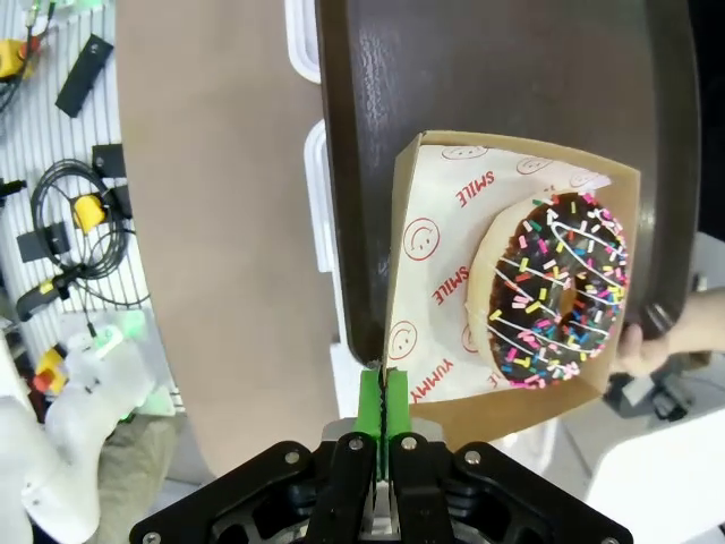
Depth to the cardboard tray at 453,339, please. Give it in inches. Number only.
8
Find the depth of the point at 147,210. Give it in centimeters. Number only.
49
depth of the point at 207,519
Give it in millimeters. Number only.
82
